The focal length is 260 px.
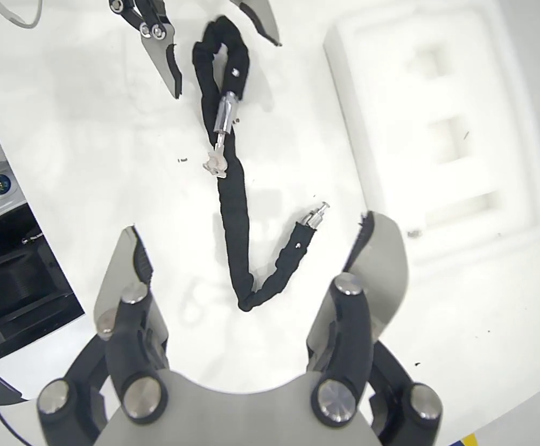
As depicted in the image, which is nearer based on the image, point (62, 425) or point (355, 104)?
point (62, 425)

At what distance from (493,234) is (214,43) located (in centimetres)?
40.1

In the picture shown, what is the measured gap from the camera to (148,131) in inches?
12.20

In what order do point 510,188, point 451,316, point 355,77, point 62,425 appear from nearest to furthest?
point 62,425
point 355,77
point 510,188
point 451,316

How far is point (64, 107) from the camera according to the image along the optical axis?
30.0 cm

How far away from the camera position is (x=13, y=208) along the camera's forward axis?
0.536 metres

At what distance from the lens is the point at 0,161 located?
523 millimetres

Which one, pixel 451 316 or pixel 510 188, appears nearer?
pixel 510 188

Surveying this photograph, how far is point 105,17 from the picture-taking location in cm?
29.4

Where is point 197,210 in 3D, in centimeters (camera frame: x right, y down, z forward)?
(-9.4, -1.4, 32.1)

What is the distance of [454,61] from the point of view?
0.980ft

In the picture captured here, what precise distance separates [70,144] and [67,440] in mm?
359

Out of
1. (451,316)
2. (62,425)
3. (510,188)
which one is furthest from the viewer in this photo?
(451,316)

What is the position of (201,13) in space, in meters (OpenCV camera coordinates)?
(-0.085, -0.262, 0.304)

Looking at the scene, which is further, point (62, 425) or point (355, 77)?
point (355, 77)

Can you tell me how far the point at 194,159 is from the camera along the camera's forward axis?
0.317 meters

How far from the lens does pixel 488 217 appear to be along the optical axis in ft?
1.019

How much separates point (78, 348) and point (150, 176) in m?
0.560

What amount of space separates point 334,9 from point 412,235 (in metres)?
0.295

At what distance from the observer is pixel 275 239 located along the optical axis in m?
0.330

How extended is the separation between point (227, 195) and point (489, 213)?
31.4 centimetres

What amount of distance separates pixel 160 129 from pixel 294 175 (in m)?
0.178

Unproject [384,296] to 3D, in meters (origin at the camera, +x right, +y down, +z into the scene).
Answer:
(0.038, 0.025, 0.088)
